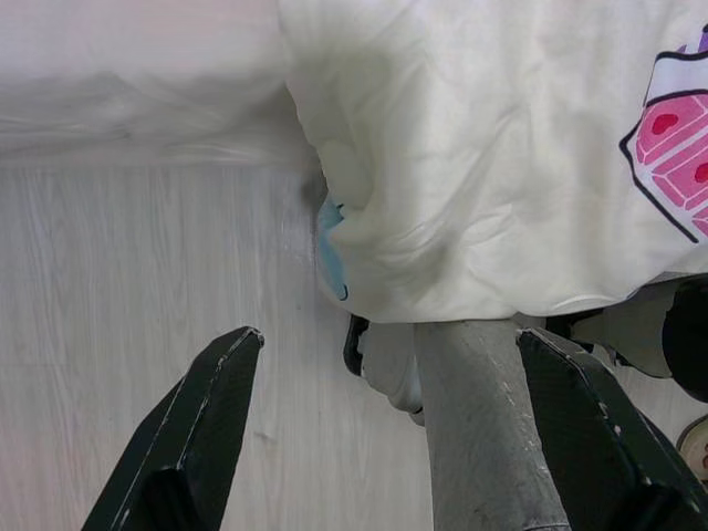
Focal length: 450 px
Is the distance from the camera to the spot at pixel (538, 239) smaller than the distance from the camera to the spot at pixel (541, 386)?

no

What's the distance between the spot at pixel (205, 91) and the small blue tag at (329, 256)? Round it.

about 11 cm

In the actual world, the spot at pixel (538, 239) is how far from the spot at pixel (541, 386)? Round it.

about 16 cm

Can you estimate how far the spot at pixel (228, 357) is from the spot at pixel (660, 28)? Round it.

about 20 cm

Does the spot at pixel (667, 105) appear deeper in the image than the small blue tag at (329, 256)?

no

